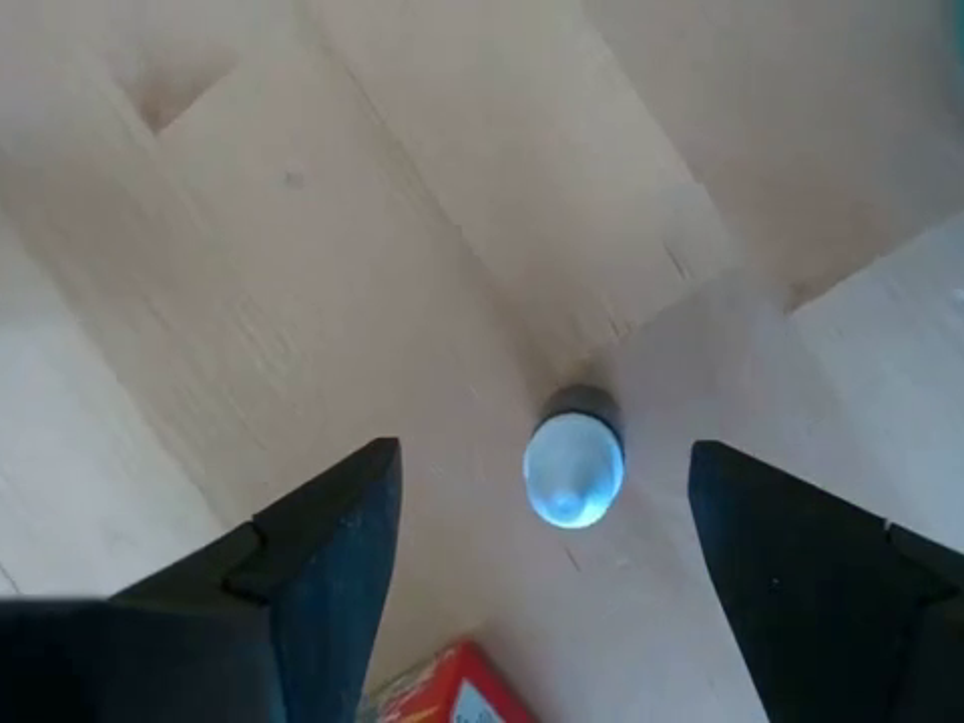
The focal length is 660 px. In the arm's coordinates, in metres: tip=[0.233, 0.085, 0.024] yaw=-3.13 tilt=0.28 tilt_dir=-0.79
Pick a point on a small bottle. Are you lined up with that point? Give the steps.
Small bottle: at (571, 464)
Where the gripper would land: (555, 461)
Error right in the image ≈ 0.003 m
Error up in the image ≈ 0.000 m
Image right, in the arm's axes = (cos(yaw), sin(yaw)) = (cos(-3.13), sin(-3.13)) = (-1.000, -0.012)
Image up, in the arm's axes = (-sin(yaw), cos(yaw)) = (0.012, -1.000)
Move = error right * image right + error up * image up = 0.003 * (-1.000, -0.012) + 0.000 * (0.012, -1.000) = (-0.003, 0.000) m
Goal = tip + move = (0.233, 0.085) + (-0.003, 0.000) = (0.230, 0.085) m
Length of the move = sqrt((-0.003)^2 + 0.000^2) = 0.003 m
Lined up (within 0.02 m)? 0.003 < 0.02, so yes
